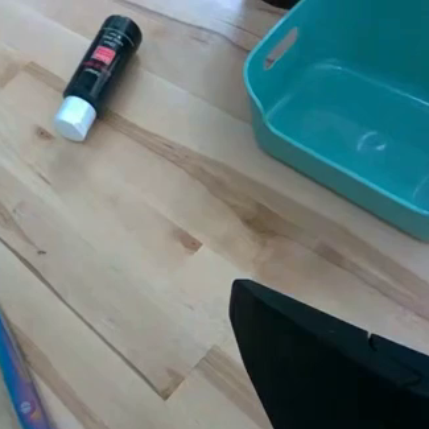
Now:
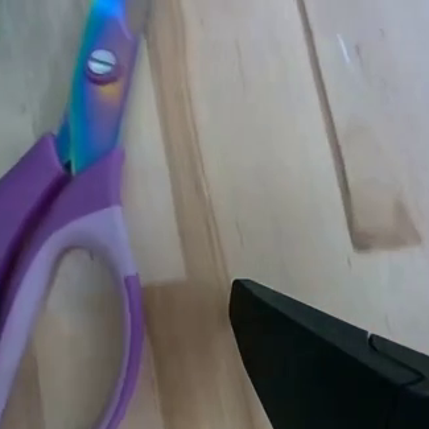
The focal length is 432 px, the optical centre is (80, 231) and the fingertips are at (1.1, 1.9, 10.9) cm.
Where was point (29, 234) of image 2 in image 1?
out of view
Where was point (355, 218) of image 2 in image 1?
[157, 387]
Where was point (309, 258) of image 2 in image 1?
[151, 415]
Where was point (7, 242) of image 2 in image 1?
out of view
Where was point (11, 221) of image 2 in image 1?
out of view
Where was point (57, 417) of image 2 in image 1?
out of view
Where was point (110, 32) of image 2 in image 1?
[22, 390]
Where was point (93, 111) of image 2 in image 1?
out of view
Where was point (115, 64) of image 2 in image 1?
[30, 403]
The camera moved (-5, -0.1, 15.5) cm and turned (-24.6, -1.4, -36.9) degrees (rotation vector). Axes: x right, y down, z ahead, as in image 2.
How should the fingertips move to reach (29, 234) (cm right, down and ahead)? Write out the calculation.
Same point in image 1: out of view, so can't triangulate
Depth ≈ 11.1 cm
Right of the camera = (x − centre x) × depth / focal length = (29 − 80) × 11.1 / 432 = -1.3 cm
Down from the camera = (y − centre y) × depth / focal length = (234 − 231) × 11.1 / 432 = 0.1 cm
Offset = (right, down, depth) − fingertips = (-1.3, 0.1, 11.1) − (1.1, 1.9, 10.9) = (-2.4, -1.8, 0.2) cm
Is that point where the fingertips would close? maybe
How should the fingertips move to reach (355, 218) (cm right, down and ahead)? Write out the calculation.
Same point in image 1: (157, 387)
Lens distortion: small
With the camera's turn undone = (157, 387) rotated by (24.6, 1.4, 36.9) degrees = (116, 224)
Disparity in x = 116 − 355 = -239 px
Pixels from centre = 116 − 80 = 36 px
Depth = (focal length × move right − pixels from centre × move ahead) / disparity = (432 × (-5) − 36 × 15.5) / (-239) = (-2160 − 558) / (-239) = -2718 / (-239) = 11.4 cm
Right of the camera = (x − centre x) × depth / focal length = (355 − 80) × 11.4 / 432 = 7.3 cm
Down from the camera = (y − centre y) × depth / focal length = (218 − 231) × 11.4 / 432 = -0.3 cm
Offset = (right, down, depth) − fingertips = (7.3, -0.3, 11.4) − (1.1, 1.9, 10.9) = (6.2, -2.2, 0.5) cm
Is that point where the fingertips would close? no
